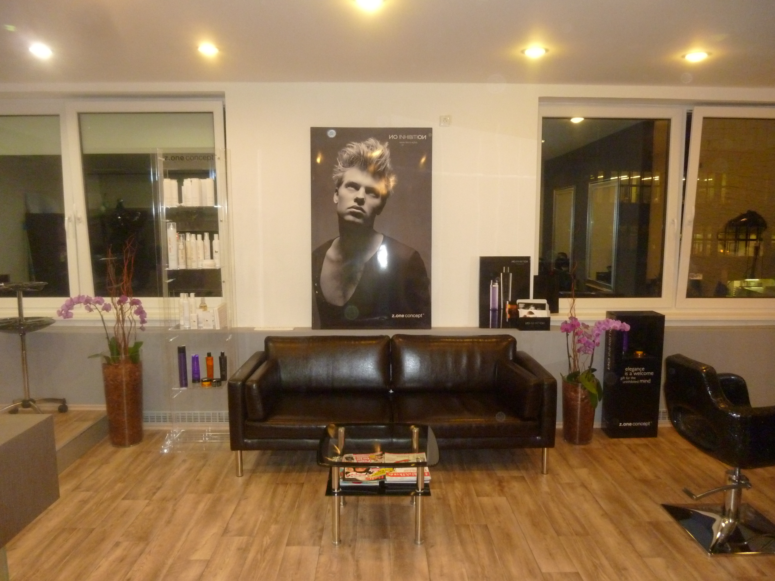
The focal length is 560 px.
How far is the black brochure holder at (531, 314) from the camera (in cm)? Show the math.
Edge pixels: (518, 314), (549, 314)
Physical size ≈ 24.1 cm
Size in pixels = 549 - 518 = 31 px
Distance = focal length · physical size / size in pixels = 560 · 24.1 / 31 = 435.4 cm
